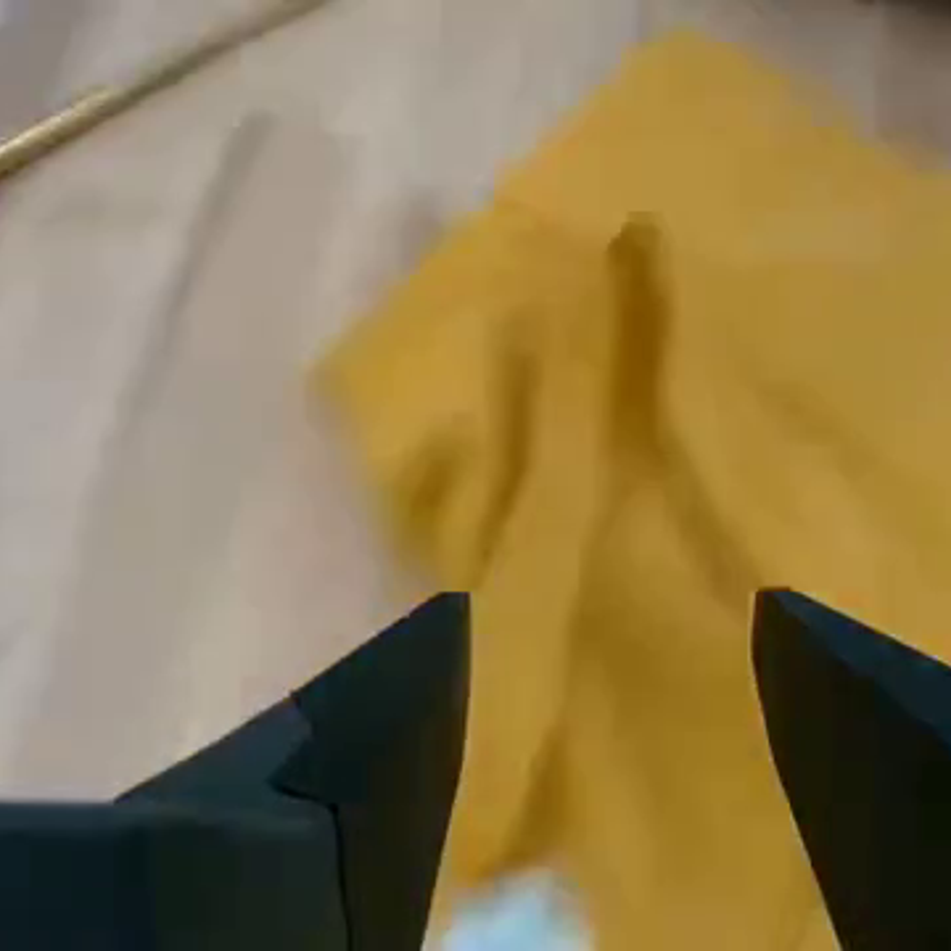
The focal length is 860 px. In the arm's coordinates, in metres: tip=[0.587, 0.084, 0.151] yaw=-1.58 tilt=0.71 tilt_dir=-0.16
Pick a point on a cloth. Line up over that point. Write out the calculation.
Cloth: pixel (738, 371)
Going straight down, the gripper lands at: (522, 720)
Offset right in the image ~ 0.067 m
Offset up in the image ~ 0.107 m
Image right, in the arm's axes = (cos(yaw), sin(yaw)) = (cos(-1.58), sin(-1.58)) = (-0.009, -1.000)
Image up, in the arm's axes = (-sin(yaw), cos(yaw)) = (1.000, -0.009)
Move = offset right * image right + offset up * image up = 0.067 * (-0.009, -1.000) + 0.107 * (1.000, -0.009) = (0.106, -0.068) m
Target = tip + move = (0.587, 0.084) + (0.106, -0.068) = (0.693, 0.016) m
Distance to move = sqrt(0.106**2 + (-0.068)**2) = 0.126 m
Already lined up (within 0.02 m)? 0.126 >= 0.02, so no
